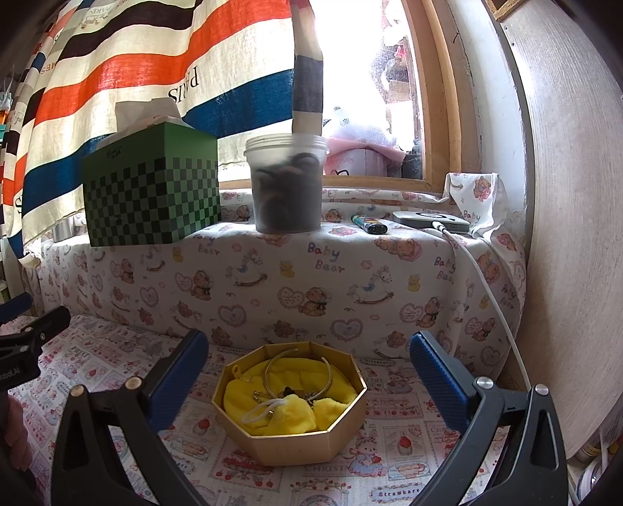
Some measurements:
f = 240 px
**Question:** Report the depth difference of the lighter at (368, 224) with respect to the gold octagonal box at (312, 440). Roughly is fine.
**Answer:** 122 millimeters

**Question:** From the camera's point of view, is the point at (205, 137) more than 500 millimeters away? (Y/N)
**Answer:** N

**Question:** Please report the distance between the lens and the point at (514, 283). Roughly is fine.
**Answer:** 187 millimeters

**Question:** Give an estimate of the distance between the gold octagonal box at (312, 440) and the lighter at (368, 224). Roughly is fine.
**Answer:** 204 millimeters

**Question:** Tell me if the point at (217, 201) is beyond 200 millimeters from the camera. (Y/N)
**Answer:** Y

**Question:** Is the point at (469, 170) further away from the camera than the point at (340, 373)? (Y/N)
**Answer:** Y

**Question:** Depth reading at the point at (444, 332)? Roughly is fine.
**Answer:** 233 millimeters

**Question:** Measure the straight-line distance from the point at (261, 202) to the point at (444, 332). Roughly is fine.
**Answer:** 252 millimeters

